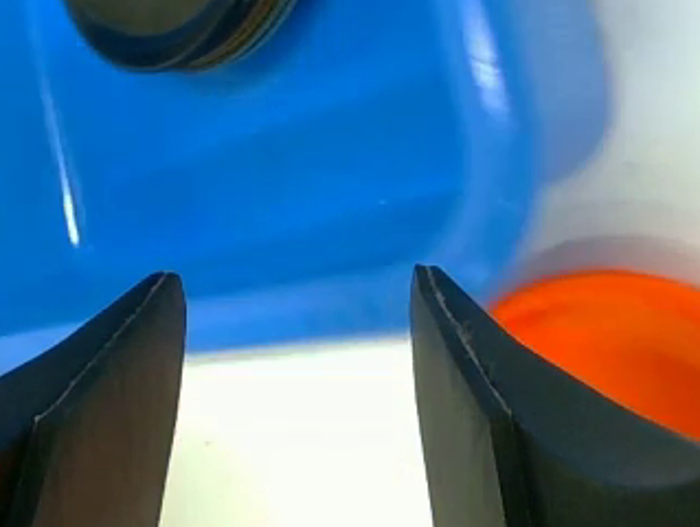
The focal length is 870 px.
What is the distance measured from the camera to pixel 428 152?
33.5cm

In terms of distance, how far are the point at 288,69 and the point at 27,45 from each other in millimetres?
203

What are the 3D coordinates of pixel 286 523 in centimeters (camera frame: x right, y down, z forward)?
(-3.1, 12.2, 42.4)

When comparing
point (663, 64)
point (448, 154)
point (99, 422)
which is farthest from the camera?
point (448, 154)

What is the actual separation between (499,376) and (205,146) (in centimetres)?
34.0

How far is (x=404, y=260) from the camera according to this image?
19.9cm

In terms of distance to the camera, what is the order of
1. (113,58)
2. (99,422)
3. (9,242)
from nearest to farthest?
(99,422), (113,58), (9,242)

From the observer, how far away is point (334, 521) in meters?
0.40

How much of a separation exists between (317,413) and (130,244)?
0.14 metres

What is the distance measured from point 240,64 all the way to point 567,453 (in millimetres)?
346

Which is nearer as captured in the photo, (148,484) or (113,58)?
(148,484)

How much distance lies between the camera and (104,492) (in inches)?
3.91

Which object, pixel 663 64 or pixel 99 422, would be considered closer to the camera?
pixel 99 422

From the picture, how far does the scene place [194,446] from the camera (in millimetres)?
463

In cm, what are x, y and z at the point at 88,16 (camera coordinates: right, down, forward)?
(-11.7, -11.1, 37.7)

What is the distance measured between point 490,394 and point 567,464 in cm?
2.3

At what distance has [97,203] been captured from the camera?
0.48 metres

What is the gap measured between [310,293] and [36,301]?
0.29 metres

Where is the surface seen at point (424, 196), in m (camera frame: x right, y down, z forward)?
(0.029, -0.026, 0.337)

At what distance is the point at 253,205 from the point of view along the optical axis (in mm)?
401

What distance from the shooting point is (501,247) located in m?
0.18

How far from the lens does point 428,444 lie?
0.13 meters

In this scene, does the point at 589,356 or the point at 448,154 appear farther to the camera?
the point at 448,154
